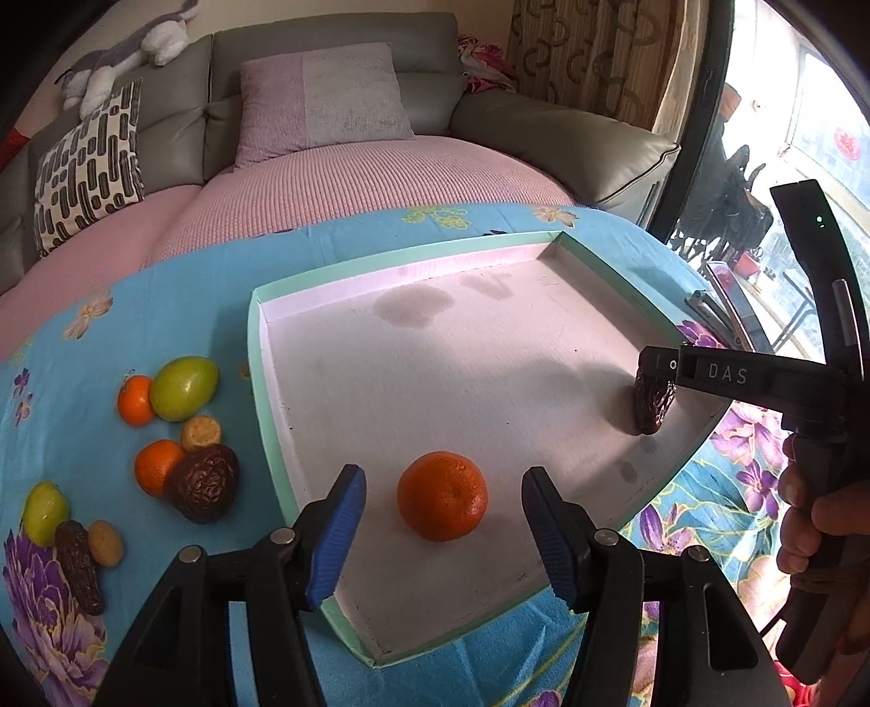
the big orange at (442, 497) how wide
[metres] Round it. 0.04 m
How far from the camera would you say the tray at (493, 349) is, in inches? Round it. 9 in
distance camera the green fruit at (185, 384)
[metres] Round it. 0.16 m
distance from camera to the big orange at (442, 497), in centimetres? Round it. 12 cm
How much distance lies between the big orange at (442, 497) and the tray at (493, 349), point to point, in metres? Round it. 0.12 m
